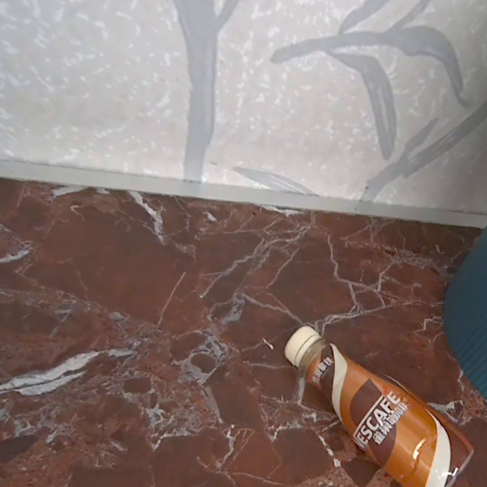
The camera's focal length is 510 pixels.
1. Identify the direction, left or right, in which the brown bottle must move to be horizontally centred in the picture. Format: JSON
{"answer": "left"}
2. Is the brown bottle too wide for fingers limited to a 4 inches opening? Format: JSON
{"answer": false}
